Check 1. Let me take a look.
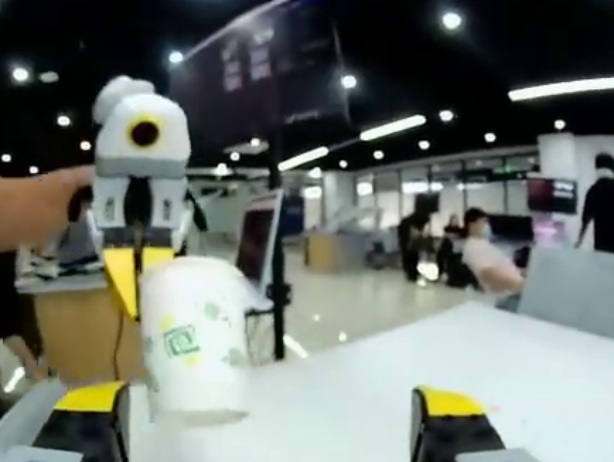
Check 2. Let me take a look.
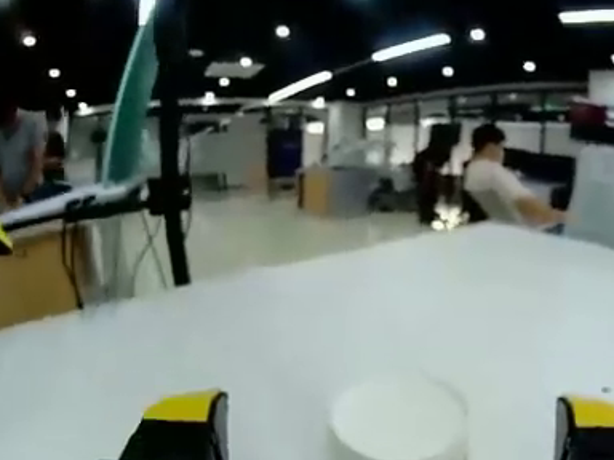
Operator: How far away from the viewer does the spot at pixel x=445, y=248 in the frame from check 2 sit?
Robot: 0.62m
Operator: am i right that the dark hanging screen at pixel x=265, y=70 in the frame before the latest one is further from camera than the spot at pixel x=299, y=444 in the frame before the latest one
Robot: Yep
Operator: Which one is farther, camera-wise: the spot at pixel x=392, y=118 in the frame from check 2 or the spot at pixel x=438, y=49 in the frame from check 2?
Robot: The spot at pixel x=392, y=118 in the frame from check 2
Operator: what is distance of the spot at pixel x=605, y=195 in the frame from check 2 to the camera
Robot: 0.59m
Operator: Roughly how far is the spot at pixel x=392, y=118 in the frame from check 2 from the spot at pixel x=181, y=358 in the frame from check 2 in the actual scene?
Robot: 5.48m
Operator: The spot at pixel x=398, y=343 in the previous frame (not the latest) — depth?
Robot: 0.75m
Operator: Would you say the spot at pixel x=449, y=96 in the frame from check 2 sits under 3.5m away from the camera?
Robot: Nope
